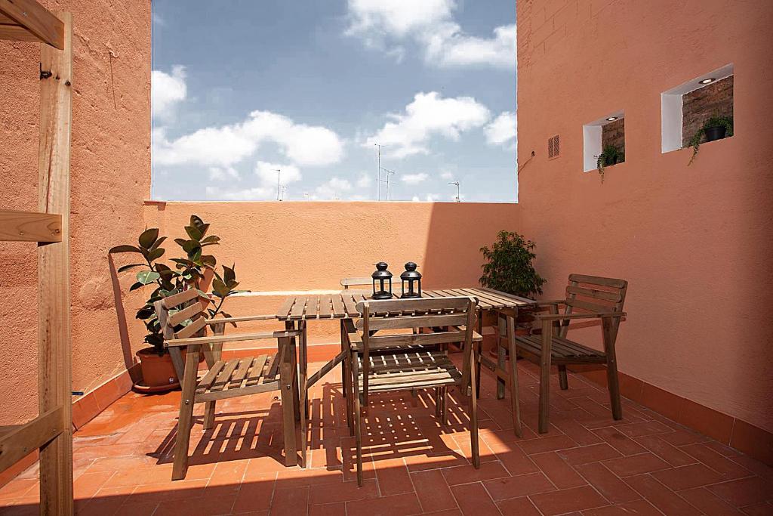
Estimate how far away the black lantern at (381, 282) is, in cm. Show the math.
Edge pixels: (381, 261), (382, 299)
Physical size ~ 25.6 cm
Size in the image = sqrt((382 - 381)**2 + (299 - 261)**2) = 38 px
Focal length ~ 400 px
Distance = focal length * physical size / size in the image = 400 * 25.6 / 38 = 269.5 cm
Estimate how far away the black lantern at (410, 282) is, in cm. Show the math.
Edge pixels: (410, 261), (410, 298)
Physical size ~ 23.9 cm
Size in the image = 298 - 261 = 37 px
Distance = focal length * physical size / size in the image = 400 * 23.9 / 37 = 258.4 cm
